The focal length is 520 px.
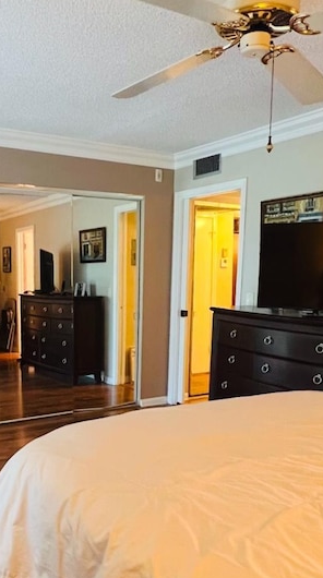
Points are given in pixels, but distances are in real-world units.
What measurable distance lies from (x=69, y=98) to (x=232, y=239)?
3.36m

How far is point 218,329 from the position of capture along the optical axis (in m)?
4.07

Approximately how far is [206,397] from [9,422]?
6.95 feet

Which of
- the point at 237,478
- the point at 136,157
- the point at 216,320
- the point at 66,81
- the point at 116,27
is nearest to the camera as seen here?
the point at 237,478

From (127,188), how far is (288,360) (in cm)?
259

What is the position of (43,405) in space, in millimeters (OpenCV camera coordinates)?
(-1168, 1165, 5089)

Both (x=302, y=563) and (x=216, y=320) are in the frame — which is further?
(x=216, y=320)

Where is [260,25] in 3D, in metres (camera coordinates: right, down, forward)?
(0.33, -0.87, 1.83)

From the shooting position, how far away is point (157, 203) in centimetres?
539

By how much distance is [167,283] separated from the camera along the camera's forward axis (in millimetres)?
5486

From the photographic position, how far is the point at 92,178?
499 centimetres

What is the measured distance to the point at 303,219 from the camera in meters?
4.02

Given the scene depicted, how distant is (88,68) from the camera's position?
308 cm

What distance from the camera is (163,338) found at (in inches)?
217

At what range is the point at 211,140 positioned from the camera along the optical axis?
471 centimetres

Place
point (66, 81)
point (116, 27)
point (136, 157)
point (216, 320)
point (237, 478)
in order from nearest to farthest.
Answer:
1. point (237, 478)
2. point (116, 27)
3. point (66, 81)
4. point (216, 320)
5. point (136, 157)

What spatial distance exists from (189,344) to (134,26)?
11.4 ft

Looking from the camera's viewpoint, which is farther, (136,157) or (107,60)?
(136,157)

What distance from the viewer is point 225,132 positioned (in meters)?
4.45

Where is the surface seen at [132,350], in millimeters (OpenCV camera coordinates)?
(-312, 693, 5661)

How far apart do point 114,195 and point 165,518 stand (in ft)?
14.0

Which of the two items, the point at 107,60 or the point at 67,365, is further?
the point at 67,365

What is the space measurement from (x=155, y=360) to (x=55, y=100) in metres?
2.77
